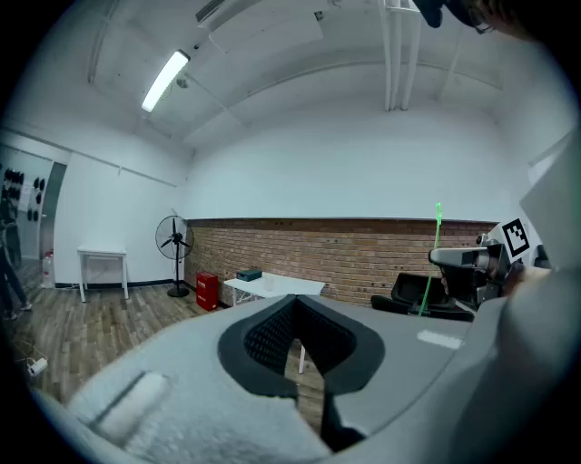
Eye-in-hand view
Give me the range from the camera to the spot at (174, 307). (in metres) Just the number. 1.57
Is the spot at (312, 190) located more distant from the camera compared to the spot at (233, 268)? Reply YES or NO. NO
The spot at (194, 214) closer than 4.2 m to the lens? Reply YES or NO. YES
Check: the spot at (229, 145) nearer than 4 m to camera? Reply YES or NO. YES
